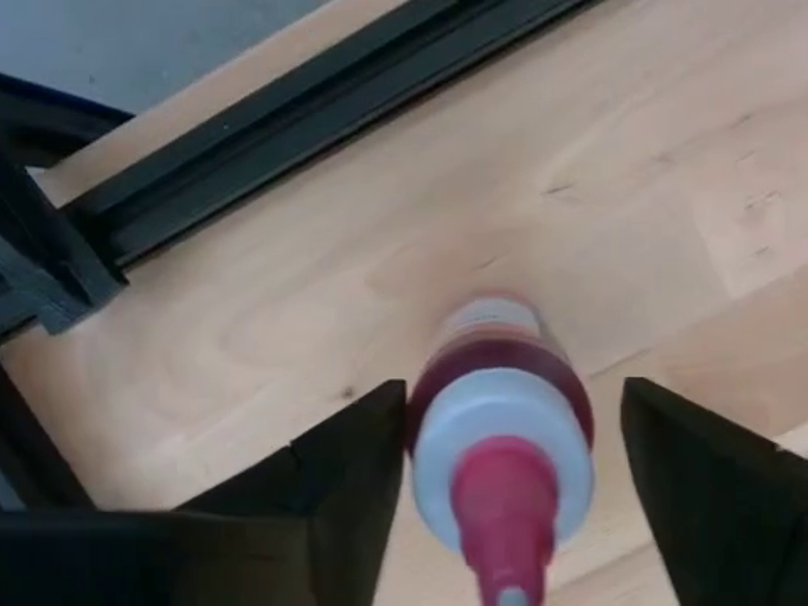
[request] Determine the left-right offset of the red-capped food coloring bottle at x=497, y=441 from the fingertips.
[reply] 0.006 m left
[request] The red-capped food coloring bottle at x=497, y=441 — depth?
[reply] 0.075 m
